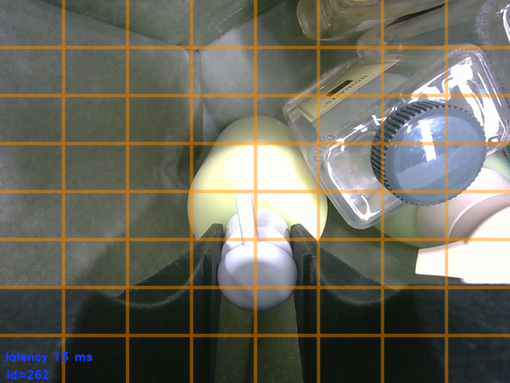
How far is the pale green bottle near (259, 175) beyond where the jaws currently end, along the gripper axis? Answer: About 27 mm, forward only.
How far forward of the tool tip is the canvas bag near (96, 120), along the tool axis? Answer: 11 mm more.
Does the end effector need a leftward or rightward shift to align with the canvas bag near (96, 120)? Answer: The answer is left.
